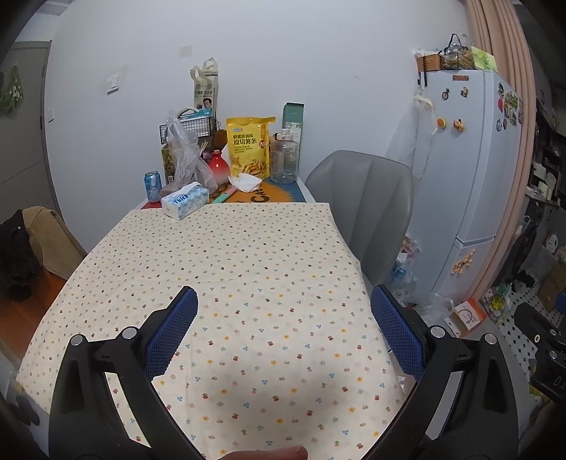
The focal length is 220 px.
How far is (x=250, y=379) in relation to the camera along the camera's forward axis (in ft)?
0.77

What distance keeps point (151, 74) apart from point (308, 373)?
4.514 ft

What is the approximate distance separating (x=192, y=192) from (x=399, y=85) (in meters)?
1.23

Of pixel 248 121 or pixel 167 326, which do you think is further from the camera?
pixel 248 121

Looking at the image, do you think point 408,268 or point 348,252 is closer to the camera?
point 348,252

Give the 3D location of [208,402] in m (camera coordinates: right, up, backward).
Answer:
(-0.093, -0.220, -0.196)

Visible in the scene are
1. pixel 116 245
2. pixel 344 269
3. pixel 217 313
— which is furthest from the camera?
pixel 116 245

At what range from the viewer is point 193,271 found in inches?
16.41

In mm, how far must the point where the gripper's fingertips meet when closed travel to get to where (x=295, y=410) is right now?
200

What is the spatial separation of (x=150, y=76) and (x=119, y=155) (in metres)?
0.50

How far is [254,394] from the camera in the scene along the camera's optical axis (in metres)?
0.21

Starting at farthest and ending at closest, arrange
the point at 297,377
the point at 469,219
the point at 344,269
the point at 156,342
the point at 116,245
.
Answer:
the point at 469,219
the point at 116,245
the point at 344,269
the point at 297,377
the point at 156,342

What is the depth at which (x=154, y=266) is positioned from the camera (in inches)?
16.54

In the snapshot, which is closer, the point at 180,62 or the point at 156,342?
the point at 156,342

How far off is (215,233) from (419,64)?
4.708ft

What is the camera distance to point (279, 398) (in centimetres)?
20.9

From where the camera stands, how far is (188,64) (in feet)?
2.66

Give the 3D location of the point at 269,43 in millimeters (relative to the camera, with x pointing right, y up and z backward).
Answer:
(-67, 920, -805)

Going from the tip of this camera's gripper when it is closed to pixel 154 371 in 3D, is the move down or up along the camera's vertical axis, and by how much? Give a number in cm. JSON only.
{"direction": "down", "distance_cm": 2.0}

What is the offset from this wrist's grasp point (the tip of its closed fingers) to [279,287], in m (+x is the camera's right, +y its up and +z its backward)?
(-0.006, -0.077, -0.261)

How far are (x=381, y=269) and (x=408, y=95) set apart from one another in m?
1.03

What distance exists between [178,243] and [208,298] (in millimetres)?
216

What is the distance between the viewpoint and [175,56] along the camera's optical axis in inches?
30.43

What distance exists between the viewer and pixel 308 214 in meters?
0.66

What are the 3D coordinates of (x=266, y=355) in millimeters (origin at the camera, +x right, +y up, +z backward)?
(-23, -181, -268)

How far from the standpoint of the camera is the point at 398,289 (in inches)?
40.86

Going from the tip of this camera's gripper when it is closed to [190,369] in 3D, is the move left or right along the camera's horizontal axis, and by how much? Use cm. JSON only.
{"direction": "left", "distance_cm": 12.7}
